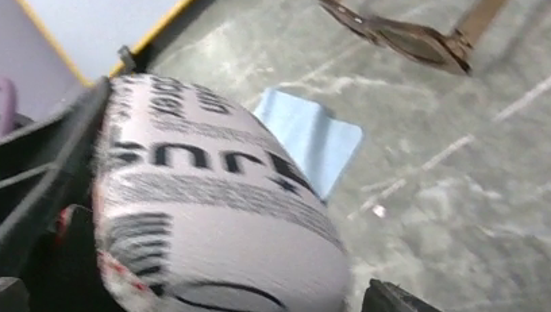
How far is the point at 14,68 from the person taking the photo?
84.2 centimetres

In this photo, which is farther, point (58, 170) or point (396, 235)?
point (396, 235)

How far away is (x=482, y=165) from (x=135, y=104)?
20.5cm

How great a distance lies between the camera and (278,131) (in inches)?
17.73

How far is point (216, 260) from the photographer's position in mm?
115

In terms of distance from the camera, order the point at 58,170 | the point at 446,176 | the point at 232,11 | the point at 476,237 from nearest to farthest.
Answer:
the point at 58,170, the point at 476,237, the point at 446,176, the point at 232,11

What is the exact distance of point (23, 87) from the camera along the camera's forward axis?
0.863 metres

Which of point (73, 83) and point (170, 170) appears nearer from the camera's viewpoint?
point (170, 170)

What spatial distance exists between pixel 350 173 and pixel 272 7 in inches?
9.60

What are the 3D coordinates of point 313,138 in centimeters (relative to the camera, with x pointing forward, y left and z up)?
(41.8, -2.6, 1.1)

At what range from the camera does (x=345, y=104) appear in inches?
16.44

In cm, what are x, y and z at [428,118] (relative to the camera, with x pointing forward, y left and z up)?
(35.9, -8.9, 2.1)

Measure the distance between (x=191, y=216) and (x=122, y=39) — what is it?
2.037 feet

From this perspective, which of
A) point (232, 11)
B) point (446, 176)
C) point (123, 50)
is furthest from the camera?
point (123, 50)

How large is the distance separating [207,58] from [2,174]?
393 millimetres

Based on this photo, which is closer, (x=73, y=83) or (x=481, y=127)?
(x=481, y=127)

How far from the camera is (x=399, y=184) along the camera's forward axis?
0.346 m

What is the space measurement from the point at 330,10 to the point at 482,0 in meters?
0.131

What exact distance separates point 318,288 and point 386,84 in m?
0.295

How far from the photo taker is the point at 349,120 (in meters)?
0.406

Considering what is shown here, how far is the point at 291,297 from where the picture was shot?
11.6cm

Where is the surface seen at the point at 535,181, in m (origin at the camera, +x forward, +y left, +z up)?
(0.290, -0.122, -0.013)

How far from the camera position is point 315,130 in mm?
422
